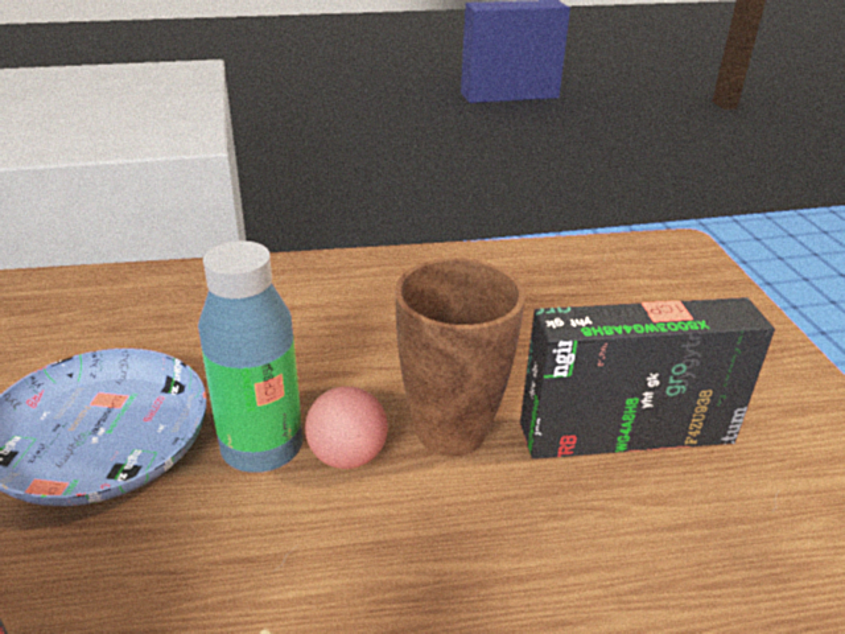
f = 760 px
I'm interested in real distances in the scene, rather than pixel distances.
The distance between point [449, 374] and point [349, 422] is 57 millimetres.
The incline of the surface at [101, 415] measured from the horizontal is 0°.
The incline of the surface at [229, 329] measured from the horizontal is 68°.
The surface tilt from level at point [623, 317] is 0°.
